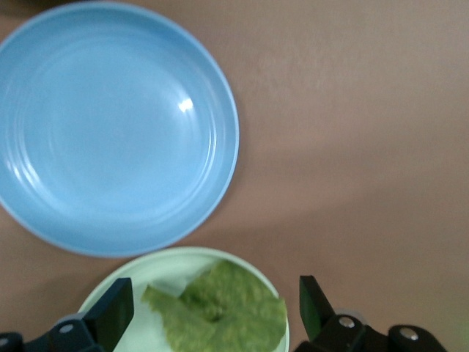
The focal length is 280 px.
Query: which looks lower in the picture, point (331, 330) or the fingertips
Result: point (331, 330)
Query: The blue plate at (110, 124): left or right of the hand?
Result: left
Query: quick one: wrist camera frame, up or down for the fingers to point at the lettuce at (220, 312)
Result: down
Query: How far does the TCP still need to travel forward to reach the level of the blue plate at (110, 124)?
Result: ~9.2 centimetres
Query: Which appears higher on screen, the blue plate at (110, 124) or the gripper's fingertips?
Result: the blue plate at (110, 124)
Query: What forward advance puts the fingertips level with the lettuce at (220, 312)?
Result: ~9.7 centimetres
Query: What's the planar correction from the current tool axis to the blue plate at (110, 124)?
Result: left 9.7 centimetres / up 9.5 centimetres
